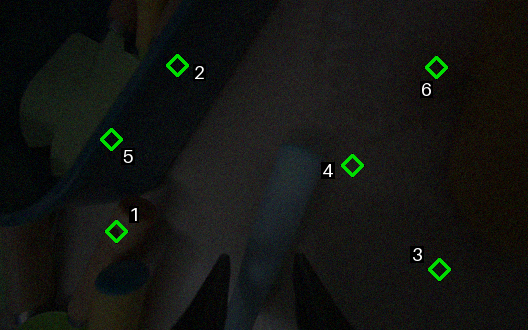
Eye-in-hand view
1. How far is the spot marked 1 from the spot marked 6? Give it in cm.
I get 22.0 cm.
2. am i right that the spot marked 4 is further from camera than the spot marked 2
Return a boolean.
True
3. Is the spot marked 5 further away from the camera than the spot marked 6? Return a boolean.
False
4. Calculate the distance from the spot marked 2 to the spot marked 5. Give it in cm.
4.4 cm or so.
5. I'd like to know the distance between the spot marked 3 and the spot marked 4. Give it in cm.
Around 6.6 cm.
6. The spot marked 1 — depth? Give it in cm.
Somewhere near 11.0 cm.
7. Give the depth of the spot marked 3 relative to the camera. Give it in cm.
The spot marked 3 sits about 9.8 cm away.
